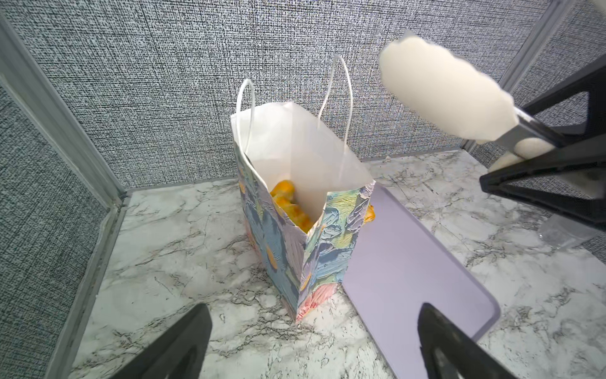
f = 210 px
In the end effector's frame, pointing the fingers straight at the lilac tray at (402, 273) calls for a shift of 0.198m right and 0.255m down.
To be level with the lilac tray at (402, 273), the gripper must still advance 0.270m.
